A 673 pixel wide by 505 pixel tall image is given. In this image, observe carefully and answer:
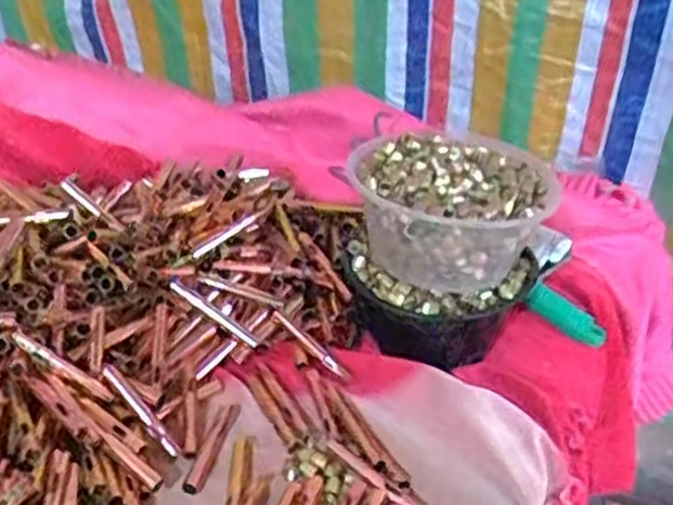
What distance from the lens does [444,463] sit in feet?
1.92

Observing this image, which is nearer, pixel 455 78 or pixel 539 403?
pixel 539 403

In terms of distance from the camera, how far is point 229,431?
59.9 centimetres

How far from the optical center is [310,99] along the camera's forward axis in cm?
91.5

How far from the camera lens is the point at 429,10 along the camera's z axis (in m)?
0.84

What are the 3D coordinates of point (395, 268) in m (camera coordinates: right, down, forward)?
(0.047, 0.013, 0.638)

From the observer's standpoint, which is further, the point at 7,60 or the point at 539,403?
the point at 7,60

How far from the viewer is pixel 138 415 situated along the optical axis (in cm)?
56.8

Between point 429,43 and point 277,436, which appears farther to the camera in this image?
point 429,43

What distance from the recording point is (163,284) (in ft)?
2.10

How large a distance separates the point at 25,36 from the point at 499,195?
78.2 centimetres

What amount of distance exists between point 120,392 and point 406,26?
509mm

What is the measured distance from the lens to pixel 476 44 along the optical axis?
2.819 feet

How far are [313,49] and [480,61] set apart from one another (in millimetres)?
194

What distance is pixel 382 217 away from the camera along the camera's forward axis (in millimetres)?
608

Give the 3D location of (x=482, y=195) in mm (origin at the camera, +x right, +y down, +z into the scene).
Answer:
(112, -44, 609)

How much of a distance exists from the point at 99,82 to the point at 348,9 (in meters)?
0.31

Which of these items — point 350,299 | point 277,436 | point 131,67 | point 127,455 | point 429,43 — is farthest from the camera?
point 131,67

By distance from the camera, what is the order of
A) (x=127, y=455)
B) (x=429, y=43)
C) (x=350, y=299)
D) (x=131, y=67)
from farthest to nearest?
(x=131, y=67) > (x=429, y=43) > (x=350, y=299) > (x=127, y=455)

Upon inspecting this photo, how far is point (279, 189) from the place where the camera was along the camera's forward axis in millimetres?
812

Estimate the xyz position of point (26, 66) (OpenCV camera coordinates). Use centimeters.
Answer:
(-36.7, -22.0, 93.1)

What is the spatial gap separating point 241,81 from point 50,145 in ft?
0.86

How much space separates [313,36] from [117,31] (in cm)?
28.8
